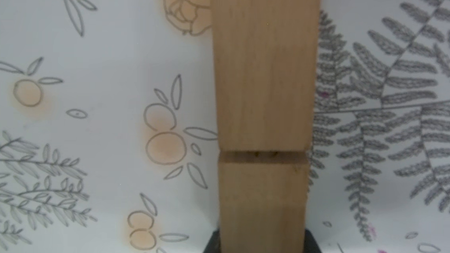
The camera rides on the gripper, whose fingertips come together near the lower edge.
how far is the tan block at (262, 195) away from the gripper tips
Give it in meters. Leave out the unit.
0.032
